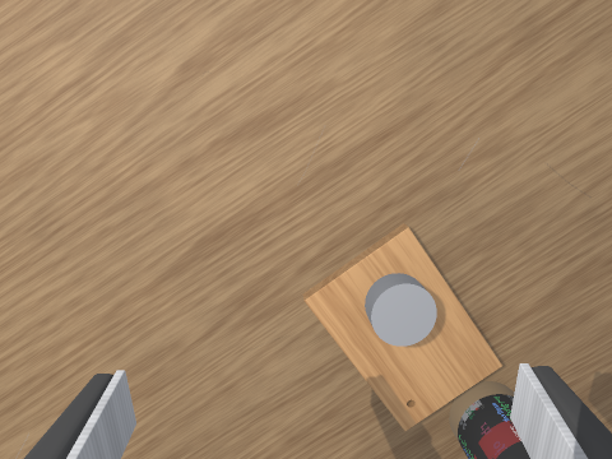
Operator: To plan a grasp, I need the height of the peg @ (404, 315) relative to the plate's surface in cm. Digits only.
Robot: 1.8
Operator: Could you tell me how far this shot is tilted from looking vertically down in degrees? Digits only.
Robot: 13
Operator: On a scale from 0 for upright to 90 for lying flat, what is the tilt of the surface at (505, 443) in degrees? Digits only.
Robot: 0
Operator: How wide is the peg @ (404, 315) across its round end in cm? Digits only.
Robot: 3.6
